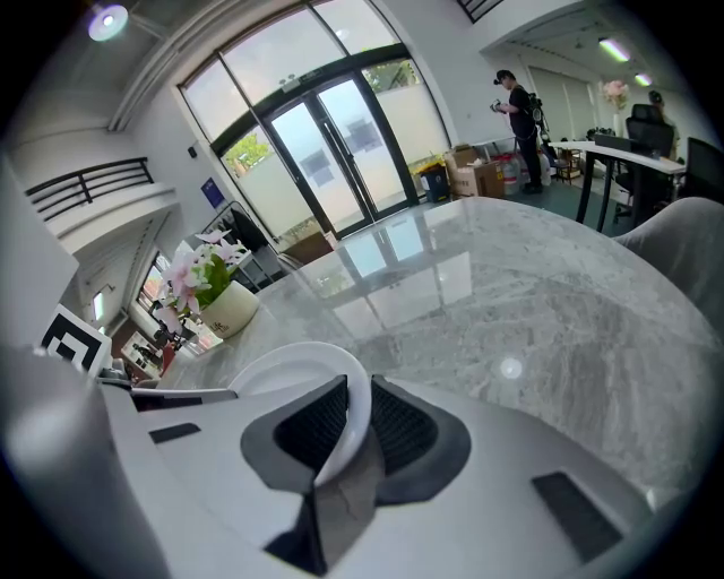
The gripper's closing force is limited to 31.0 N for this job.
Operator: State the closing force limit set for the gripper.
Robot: 31.0 N
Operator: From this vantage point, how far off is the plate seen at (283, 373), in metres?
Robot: About 0.13 m.
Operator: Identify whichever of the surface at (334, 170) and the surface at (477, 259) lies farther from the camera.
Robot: The surface at (334, 170).
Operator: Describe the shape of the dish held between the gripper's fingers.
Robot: It is round with a raised rim.
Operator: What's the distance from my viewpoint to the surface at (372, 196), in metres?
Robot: About 2.57 m.
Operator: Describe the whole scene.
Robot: A gripper with black fingers holds a white plate at the edge of a shiny grey marbled table, with a pot of pink flowers to the left. Behind the table is a bright, high-ceilinged room with tall glass doors and cardboard boxes by the wall. A person in dark clothes and a cap stands at the right near some desks and chairs.
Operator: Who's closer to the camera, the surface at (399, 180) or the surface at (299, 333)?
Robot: The surface at (299, 333).
